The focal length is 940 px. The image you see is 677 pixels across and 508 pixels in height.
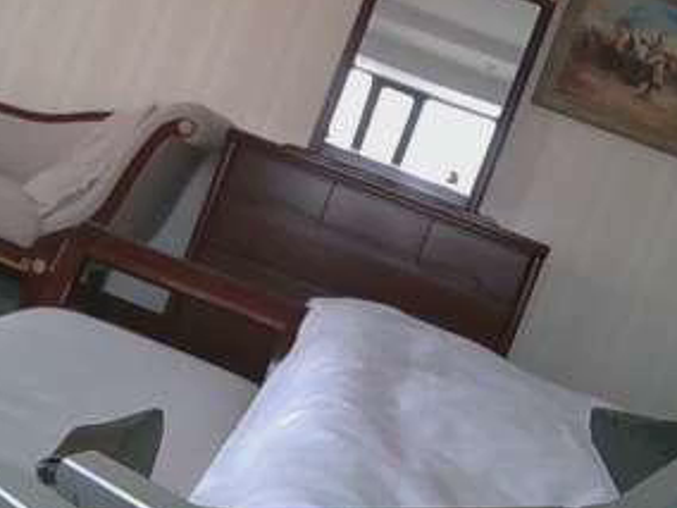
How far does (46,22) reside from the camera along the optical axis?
3.666 meters

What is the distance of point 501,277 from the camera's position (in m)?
3.192

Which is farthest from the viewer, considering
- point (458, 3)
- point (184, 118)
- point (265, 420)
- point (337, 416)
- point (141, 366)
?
point (458, 3)

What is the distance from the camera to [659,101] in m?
3.584

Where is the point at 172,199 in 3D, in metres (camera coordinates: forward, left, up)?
(3.382, 0.595, 0.199)

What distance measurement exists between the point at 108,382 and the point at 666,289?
9.223ft

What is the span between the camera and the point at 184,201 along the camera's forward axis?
11.513ft

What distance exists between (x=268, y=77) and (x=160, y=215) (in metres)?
0.711

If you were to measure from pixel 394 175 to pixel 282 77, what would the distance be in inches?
22.83

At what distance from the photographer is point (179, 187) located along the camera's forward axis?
3355 millimetres

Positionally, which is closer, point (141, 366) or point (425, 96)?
point (141, 366)

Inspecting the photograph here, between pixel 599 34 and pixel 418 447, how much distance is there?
9.853 ft

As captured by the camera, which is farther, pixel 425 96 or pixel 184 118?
pixel 425 96

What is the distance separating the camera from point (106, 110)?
3675 millimetres

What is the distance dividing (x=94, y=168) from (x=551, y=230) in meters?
1.727

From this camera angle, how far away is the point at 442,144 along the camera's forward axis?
11.835 ft

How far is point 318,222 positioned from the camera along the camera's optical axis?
3.215 metres

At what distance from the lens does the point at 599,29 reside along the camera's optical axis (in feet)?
11.734

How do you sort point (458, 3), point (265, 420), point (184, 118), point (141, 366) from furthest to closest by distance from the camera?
point (458, 3) > point (184, 118) > point (141, 366) > point (265, 420)

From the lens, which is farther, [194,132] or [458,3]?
[458,3]

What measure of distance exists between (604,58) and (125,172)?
1.872 metres

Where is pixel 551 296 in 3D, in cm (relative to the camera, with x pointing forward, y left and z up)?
(364.9, -82.3, -16.4)

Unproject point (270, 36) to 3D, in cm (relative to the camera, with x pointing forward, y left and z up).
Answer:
(364.1, 26.4, 84.8)
